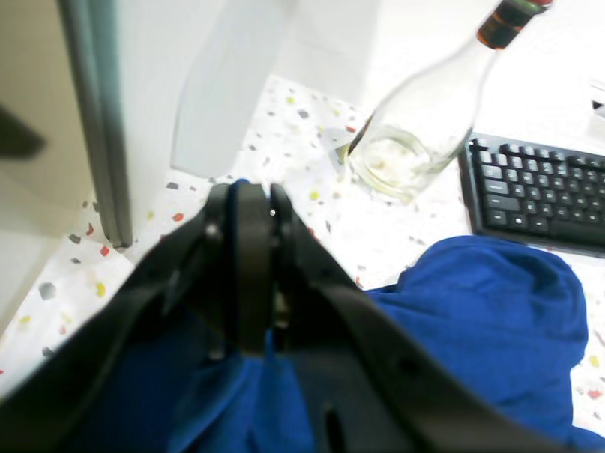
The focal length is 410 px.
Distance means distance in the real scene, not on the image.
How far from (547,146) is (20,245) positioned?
0.599 metres

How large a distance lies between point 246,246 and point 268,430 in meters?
0.259

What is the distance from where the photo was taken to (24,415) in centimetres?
4.8

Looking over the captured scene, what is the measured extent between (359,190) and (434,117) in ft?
0.359

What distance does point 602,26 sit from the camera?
761 millimetres

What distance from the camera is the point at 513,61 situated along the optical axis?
0.646m

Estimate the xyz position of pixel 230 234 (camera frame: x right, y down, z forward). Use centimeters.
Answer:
(-1.9, 0.2, 10.3)

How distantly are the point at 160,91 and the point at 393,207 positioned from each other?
0.906 ft

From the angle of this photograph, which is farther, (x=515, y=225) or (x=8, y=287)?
(x=515, y=225)

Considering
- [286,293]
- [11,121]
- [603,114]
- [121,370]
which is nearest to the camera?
[121,370]

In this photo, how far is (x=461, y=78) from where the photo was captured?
0.352 m

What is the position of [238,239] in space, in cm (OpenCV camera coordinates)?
(-1.6, 0.3, 10.0)

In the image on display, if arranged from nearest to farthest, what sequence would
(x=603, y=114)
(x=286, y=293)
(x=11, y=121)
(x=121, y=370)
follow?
(x=121, y=370) < (x=286, y=293) < (x=11, y=121) < (x=603, y=114)

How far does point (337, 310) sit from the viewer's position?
75mm

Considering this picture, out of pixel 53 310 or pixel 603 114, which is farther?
pixel 603 114

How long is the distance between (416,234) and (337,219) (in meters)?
0.085

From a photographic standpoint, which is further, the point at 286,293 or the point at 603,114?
the point at 603,114

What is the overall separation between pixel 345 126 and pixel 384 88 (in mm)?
95

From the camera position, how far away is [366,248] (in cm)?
42.1

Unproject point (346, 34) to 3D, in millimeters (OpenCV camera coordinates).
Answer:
(59, -269, 589)

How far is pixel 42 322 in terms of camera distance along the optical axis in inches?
11.67

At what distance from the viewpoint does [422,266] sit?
41.7 centimetres

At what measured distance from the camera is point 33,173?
35.8 centimetres
